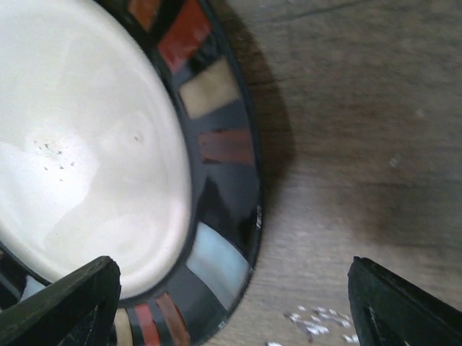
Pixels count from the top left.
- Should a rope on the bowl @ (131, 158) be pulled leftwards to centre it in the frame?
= no
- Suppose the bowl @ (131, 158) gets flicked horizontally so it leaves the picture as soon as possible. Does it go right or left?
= left
